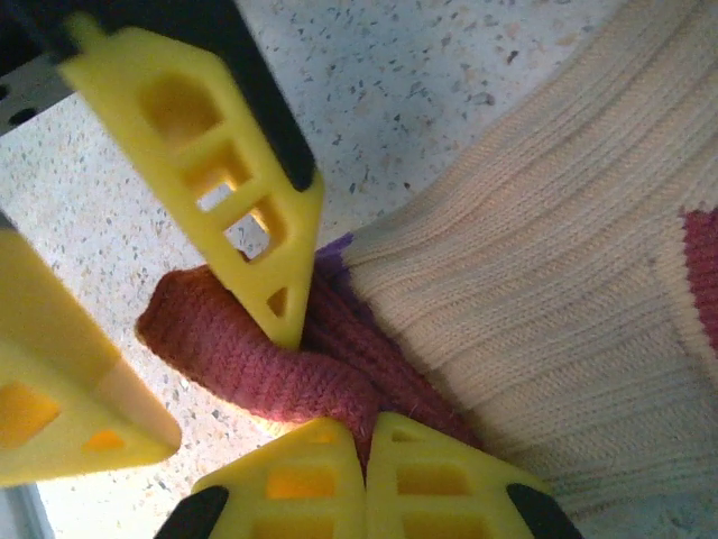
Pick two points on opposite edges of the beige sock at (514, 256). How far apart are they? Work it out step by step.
Physical span ≈ 7.2 cm
Endpoints: (343, 256), (686, 256)
Span in the image = 686 − 343 = 343 px
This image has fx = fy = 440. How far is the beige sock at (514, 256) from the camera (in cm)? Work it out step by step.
Depth = focal length × physical span ÷ span in the image = 440 × 7.2 ÷ 343 = 9.2 cm
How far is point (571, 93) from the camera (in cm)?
10.0
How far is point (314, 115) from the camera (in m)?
0.14
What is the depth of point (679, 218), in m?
0.09
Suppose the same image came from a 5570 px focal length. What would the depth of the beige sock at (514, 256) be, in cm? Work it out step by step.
Depth = focal length × physical span ÷ span in the image = 5570 × 7.2 ÷ 343 = 116.9 cm
